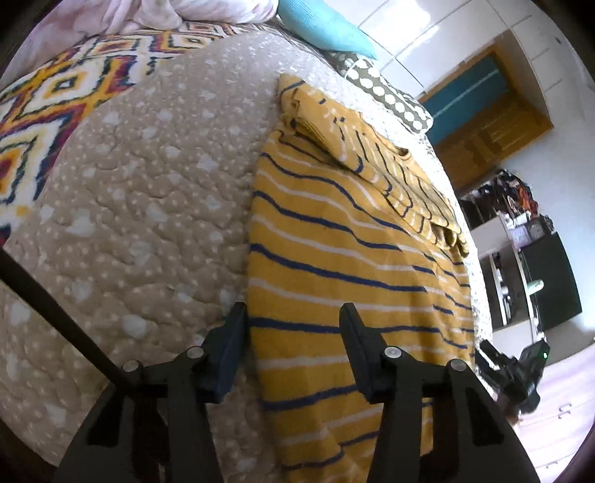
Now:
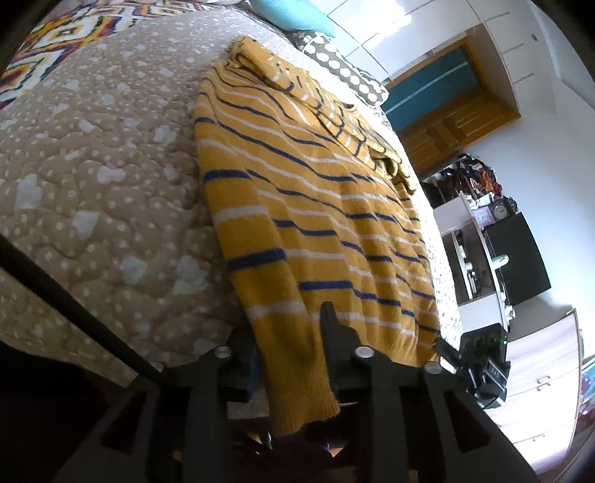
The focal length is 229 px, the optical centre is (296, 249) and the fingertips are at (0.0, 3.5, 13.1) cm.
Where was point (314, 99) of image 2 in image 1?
[384, 178]
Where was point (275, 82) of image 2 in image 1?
[342, 163]
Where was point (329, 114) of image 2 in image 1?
[399, 195]
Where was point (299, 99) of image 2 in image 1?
[368, 181]
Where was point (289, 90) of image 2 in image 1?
[358, 172]
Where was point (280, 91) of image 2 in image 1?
[348, 173]
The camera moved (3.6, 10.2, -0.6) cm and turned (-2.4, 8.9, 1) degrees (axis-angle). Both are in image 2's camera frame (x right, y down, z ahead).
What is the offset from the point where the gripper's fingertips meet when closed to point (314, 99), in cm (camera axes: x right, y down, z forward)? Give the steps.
In image 1: (384, 178)
Lens distortion: too large to triangulate
Estimated depth ~ 24.5 cm
Right of the camera ~ 2.4 cm
Down from the camera ~ -19.1 cm
Offset = (right, down, depth) - fingertips = (2.4, -19.1, 24.5) - (0.0, 3.5, 13.1) = (2.4, -22.6, 11.4) cm
Would the fingertips close on that exact spot? no
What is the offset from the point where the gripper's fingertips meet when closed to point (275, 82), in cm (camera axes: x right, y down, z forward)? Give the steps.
In image 1: (342, 163)
Lens distortion: too large to triangulate
Estimated depth ~ 21.4 cm
Right of the camera ~ -2.4 cm
Down from the camera ~ -19.4 cm
Offset = (right, down, depth) - fingertips = (-2.4, -19.4, 21.4) - (0.0, 3.5, 13.1) = (-2.4, -22.9, 8.3) cm
Would the fingertips close on that exact spot? no
